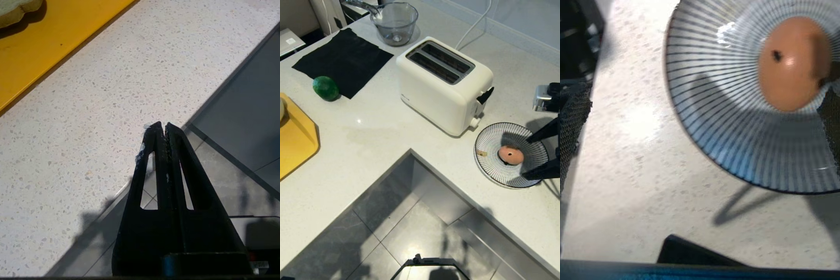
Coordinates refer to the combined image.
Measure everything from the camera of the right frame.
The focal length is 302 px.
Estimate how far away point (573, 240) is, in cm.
31.8
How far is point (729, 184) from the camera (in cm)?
25.1
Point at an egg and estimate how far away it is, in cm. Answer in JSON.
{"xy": [793, 62], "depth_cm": 16.9}
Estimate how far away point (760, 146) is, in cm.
22.3
